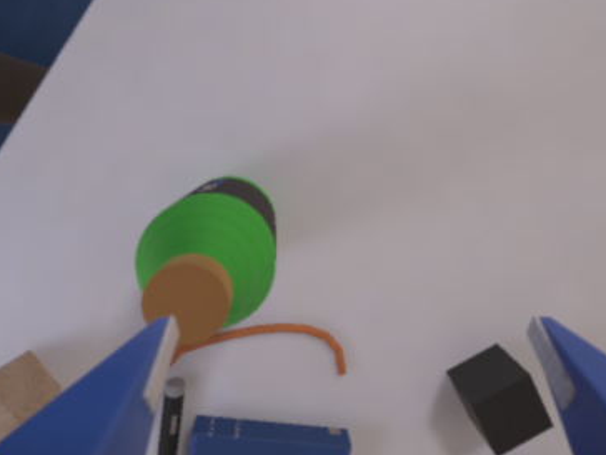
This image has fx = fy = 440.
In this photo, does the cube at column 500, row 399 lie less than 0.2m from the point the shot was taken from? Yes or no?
No.
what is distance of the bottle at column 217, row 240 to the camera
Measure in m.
0.182m.
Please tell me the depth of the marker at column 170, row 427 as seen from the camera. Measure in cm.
32.8cm.
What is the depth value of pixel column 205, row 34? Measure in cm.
28.8cm.
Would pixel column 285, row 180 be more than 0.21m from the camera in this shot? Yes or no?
Yes.
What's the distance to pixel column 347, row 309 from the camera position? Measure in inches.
13.1in.
